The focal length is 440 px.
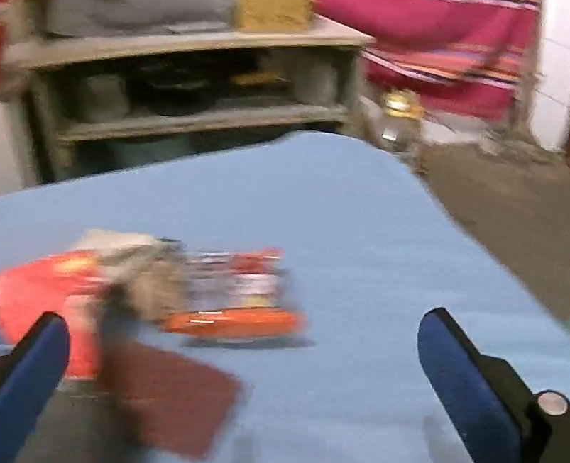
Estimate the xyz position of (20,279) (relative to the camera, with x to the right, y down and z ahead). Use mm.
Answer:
(-158, 32, 228)

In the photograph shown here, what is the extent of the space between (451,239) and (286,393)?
22.2cm

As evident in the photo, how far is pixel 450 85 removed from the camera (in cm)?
150.6

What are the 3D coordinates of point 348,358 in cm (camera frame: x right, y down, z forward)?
(4.4, 8.6, 28.7)

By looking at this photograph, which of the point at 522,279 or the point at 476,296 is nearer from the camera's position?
the point at 476,296

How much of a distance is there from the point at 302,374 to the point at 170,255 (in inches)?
5.22

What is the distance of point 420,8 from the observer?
1.293m

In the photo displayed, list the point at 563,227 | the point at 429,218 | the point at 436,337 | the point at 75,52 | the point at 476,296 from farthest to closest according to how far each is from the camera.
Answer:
the point at 563,227 → the point at 75,52 → the point at 429,218 → the point at 476,296 → the point at 436,337

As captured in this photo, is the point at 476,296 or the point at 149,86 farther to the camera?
the point at 149,86

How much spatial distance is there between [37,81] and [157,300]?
2.528 ft

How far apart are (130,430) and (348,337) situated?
15.9cm

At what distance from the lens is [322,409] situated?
0.254m

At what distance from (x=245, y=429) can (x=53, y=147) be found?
884 mm

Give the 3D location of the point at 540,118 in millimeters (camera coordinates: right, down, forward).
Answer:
(1185, -477, 1712)

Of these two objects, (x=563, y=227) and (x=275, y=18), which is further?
(x=563, y=227)

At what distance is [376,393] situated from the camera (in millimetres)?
263

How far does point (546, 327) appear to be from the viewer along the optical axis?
299mm

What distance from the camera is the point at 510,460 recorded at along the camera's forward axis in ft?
0.218

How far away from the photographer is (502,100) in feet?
5.278

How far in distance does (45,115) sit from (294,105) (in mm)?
599

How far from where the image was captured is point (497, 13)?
4.475 feet

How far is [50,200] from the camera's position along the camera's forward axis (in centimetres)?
41.6

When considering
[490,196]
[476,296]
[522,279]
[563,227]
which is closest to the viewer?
[476,296]
